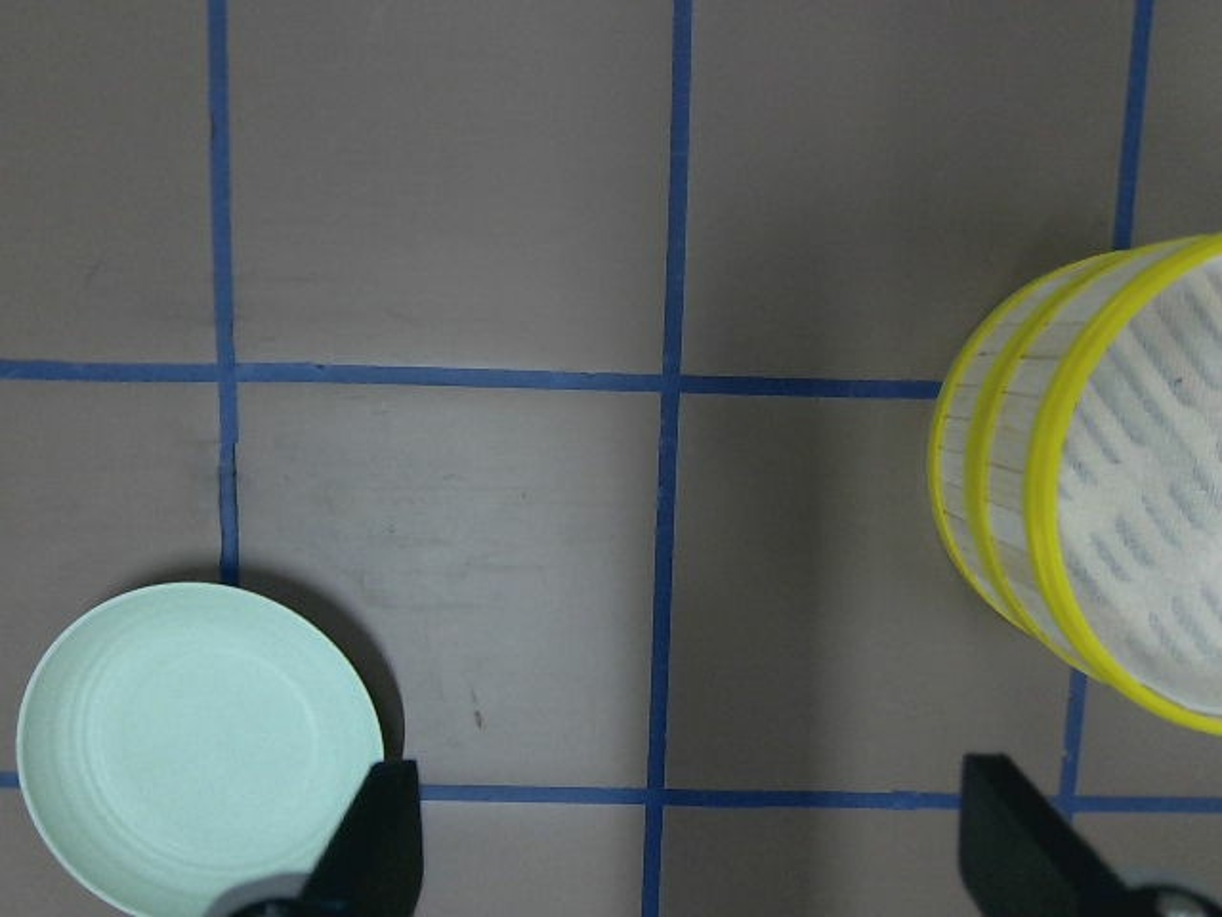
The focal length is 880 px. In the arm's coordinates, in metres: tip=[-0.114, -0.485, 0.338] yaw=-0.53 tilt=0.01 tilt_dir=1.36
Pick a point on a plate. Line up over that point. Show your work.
Plate: pixel (201, 736)
Spot straight below the gripper: (640, 504)
Offset right in the image ≈ -0.252 m
Offset up in the image ≈ -0.129 m
Image right, in the arm's axes = (cos(yaw), sin(yaw)) = (cos(-0.53), sin(-0.53)) = (0.863, -0.506)
Image up, in the arm's axes = (-sin(yaw), cos(yaw)) = (0.506, 0.863)
Move = offset right × image right + offset up × image up = -0.252 × (0.863, -0.506) + (-0.129) × (0.506, 0.863) = (-0.283, 0.016) m
New position = tip + move = (-0.114, -0.485) + (-0.283, 0.016) = (-0.397, -0.469) m
Length of the move = √((-0.283)² + 0.016²) = 0.283 m
Lined up already (within 0.02 m)? 0.283 ≥ 0.02, so no
